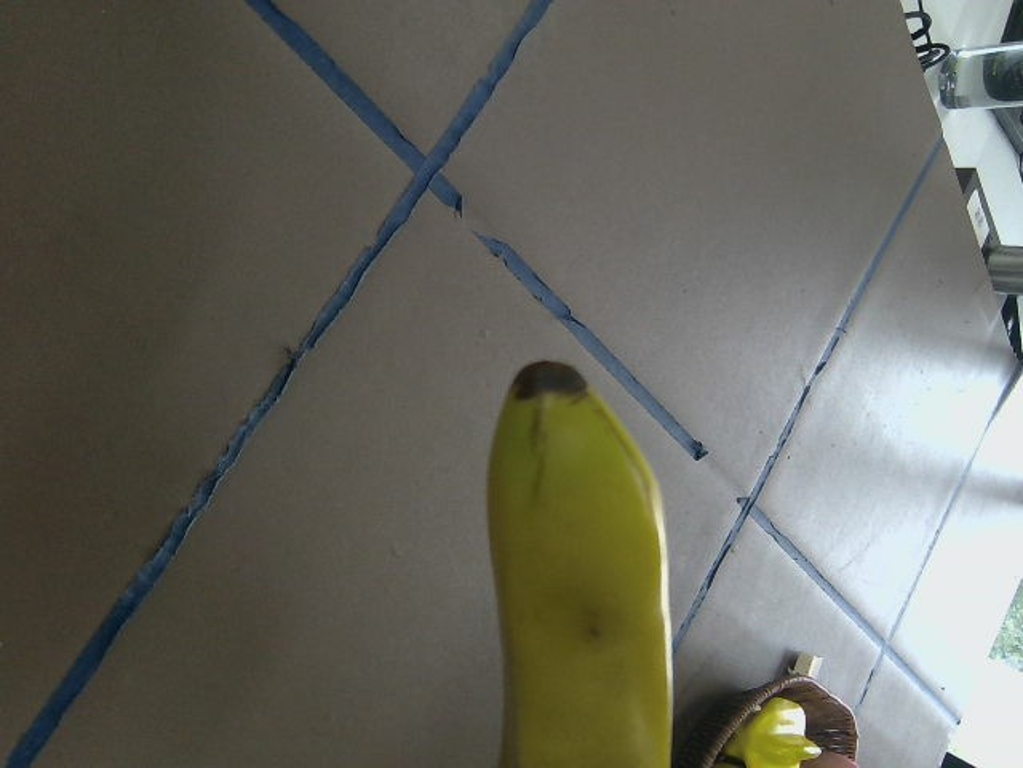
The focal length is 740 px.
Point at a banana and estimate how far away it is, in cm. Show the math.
Location: (573, 495)
Edge pixels: (494, 570), (663, 561)
Apparent size = √((663 - 494)² + (570 - 561)²) = 169 px
Physical size ≈ 3.4 cm
Depth = focal length · physical size / apparent size = 740 · 3.4 / 169 = 14.9 cm
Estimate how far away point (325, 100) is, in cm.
32.2
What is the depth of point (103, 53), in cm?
26.7
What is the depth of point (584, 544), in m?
0.144
